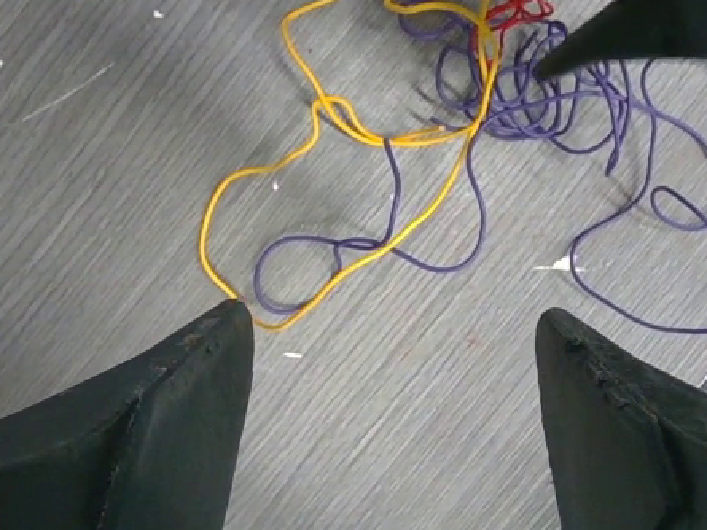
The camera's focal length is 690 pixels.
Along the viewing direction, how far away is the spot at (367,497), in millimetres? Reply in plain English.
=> The estimated depth of the spot at (367,497) from the camera is 309 mm.
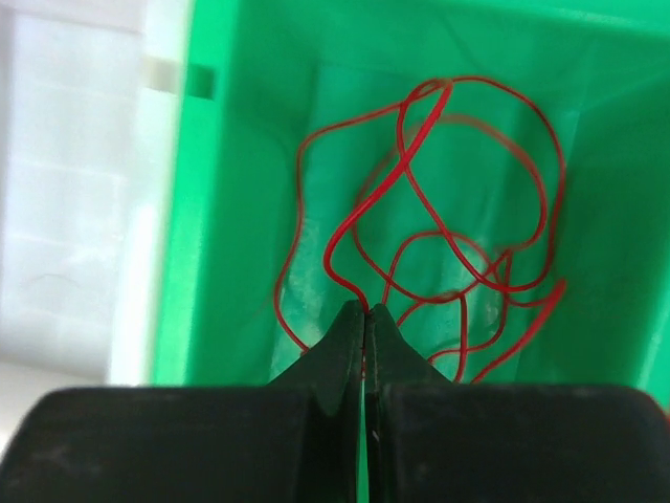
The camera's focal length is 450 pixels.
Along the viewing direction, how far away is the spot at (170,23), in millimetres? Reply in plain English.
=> The estimated depth of the spot at (170,23) from the camera is 100 mm.
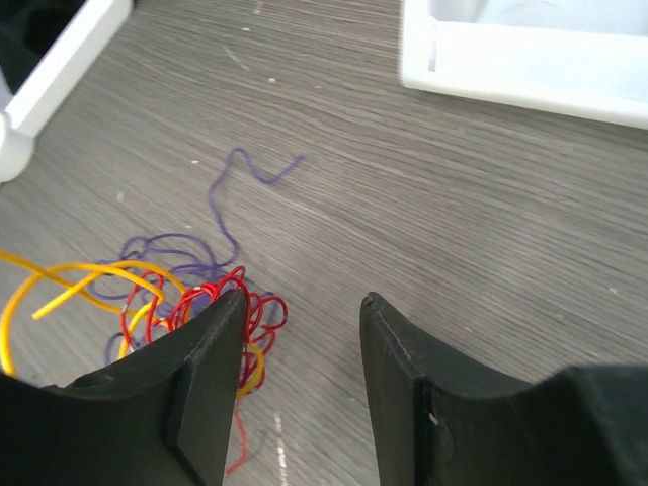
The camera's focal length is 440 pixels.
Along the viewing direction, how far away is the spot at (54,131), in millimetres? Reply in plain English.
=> The estimated depth of the spot at (54,131) from the camera is 376 mm.
